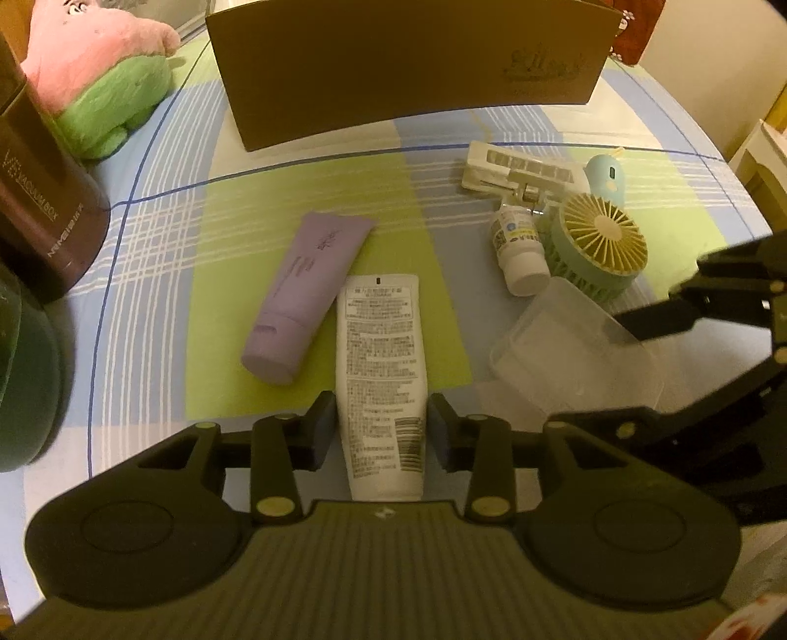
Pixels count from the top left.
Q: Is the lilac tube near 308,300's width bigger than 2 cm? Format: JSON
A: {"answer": true}
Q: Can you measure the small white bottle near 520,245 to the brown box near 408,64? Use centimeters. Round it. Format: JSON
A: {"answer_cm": 16}
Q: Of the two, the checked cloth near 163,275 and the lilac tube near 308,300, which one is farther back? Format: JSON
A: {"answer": "checked cloth"}
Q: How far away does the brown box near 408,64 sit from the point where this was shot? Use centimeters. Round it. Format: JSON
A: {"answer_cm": 22}
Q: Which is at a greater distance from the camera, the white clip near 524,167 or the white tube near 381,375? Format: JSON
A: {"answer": "white clip"}
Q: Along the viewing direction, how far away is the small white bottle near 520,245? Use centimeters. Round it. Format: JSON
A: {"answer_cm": 19}
